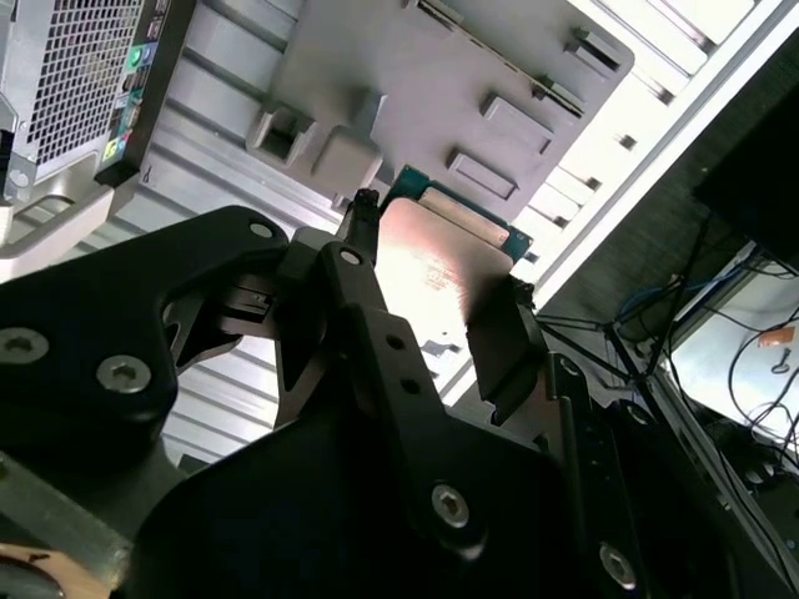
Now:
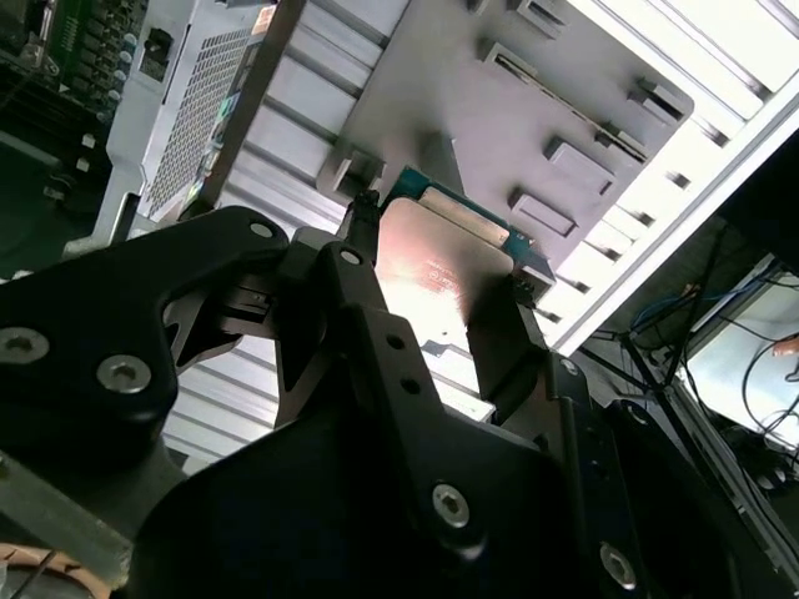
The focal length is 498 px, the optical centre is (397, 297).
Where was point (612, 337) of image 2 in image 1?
[595, 328]
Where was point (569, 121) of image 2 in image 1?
[505, 76]
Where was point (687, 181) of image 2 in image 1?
[633, 142]
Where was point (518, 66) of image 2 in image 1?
[442, 12]
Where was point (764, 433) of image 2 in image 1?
[751, 426]
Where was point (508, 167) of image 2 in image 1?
[444, 126]
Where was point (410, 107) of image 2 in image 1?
[337, 61]
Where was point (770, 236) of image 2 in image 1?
[753, 223]
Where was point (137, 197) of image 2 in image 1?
[11, 134]
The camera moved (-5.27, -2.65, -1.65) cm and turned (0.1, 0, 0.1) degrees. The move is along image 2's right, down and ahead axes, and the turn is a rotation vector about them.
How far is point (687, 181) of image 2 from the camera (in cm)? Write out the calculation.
In image 1: (633, 142)
Lens distortion: small
Without the rotation = (633, 142) rotated by (-0.1, 0, -0.1) degrees = (633, 143)
Disparity in x = 633 - 687 = -54 px
Pixels from centre = 633 - 397 = 236 px
Depth = (focal length * move right - pixels from centre * move ahead) / disparity = (498 * (-5.27) - 236 * (-1.65)) / (-54) = (-2624.46 - (-389.4)) / (-54) = -2235.06 / (-54) = 41.4 cm
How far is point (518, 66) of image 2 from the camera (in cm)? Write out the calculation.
In image 1: (442, 12)
Lens distortion: small
Without the rotation = (442, 12) rotated by (-0.1, 0, -0.1) degrees = (441, 13)
Disparity in x = 441 - 518 = -77 px
Pixels from centre = 441 - 397 = 44 px
Depth = (focal length * move right - pixels from centre * move ahead) / disparity = (498 * (-5.27) - 44 * (-1.65)) / (-77) = (-2624.46 - (-72.6)) / (-77) = -2551.86 / (-77) = 33.1 cm
